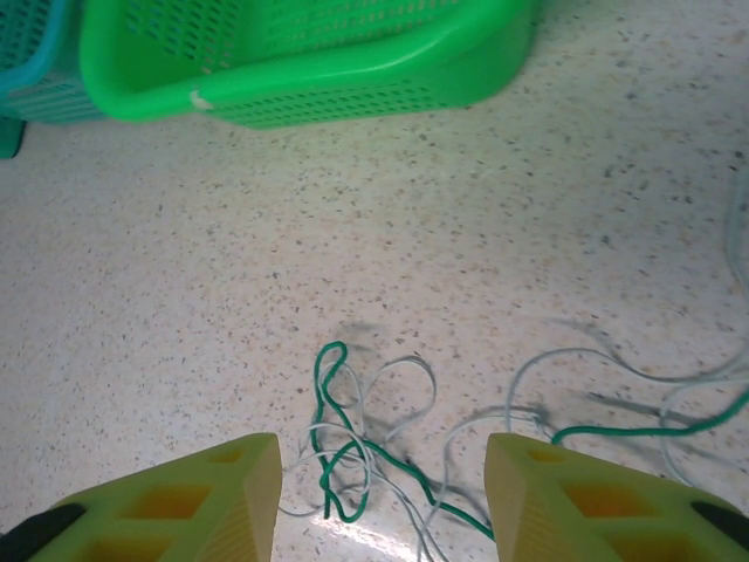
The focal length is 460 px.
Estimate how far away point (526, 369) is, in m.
0.211
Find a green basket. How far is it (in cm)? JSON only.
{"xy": [204, 46], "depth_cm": 30.4}
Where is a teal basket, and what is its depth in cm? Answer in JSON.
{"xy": [29, 67], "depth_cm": 25.8}
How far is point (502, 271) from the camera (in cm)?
22.3
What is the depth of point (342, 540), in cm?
24.2
